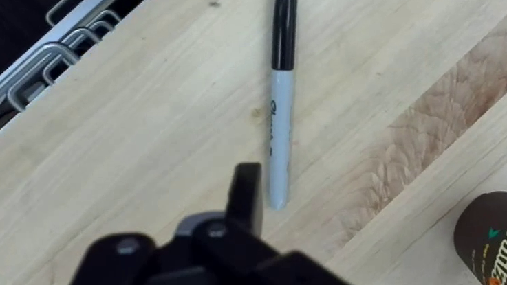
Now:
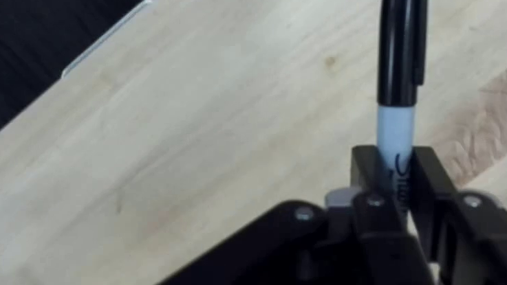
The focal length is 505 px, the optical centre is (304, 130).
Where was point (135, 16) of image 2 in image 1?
[55, 83]
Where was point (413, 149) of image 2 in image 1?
moved
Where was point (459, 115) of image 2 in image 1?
[372, 149]
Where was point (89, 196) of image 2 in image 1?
[17, 271]
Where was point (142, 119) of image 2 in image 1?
[70, 187]
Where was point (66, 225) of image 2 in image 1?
out of view
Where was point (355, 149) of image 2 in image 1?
moved
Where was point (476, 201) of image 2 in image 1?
on the gripper
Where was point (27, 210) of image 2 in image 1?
out of view
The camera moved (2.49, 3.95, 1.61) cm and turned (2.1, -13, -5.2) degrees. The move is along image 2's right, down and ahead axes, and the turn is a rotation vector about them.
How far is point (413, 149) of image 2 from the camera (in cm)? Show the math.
In image 1: it moved, so can't triangulate
Depth by eye ≈ 16.6 cm
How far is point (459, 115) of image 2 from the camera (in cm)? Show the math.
In image 1: (372, 149)
Lens distortion: small
Without the rotation = (372, 149) rotated by (-2.1, 13, 5.2) degrees = (492, 181)
Parallax in y = 181 - 115 = 66 px
Pixels from centre = 181 - 130 = 51 px
Depth = (focal length × move down - pixels from centre × move ahead) / parallax = (505 × 3.95 - 51 × 1.61) / 66 = (1994.75 - 82.11) / 66 = 1912.64 / 66 = 29.0 cm
